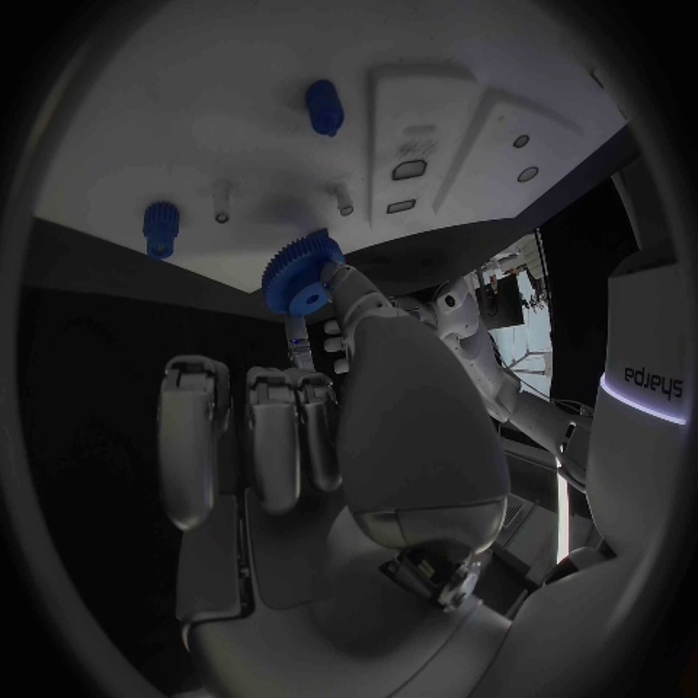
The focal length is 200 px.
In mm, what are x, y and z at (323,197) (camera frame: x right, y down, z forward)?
(-15, -87, 122)

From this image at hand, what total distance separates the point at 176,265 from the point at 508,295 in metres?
1.688

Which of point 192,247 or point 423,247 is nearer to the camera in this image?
point 192,247

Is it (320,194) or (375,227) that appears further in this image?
(375,227)

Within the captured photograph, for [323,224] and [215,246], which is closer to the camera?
[215,246]

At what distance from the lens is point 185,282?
157 millimetres

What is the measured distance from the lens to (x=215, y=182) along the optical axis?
7.7cm

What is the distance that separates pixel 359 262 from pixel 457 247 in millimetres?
182

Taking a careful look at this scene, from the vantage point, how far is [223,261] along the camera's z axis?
0.149 m

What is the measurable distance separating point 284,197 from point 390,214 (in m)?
0.091

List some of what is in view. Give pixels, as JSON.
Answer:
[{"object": "blue gear", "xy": [297, 274]}]

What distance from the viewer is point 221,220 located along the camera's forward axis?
8.3 cm

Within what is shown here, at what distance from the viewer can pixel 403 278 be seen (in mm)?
419

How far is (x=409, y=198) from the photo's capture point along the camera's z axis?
0.437ft

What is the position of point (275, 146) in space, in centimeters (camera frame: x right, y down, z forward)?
(-3.5, -8.2, 7.4)

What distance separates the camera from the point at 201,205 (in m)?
0.085

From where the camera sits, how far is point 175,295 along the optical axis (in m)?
0.167

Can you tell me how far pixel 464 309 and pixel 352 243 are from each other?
0.215 meters
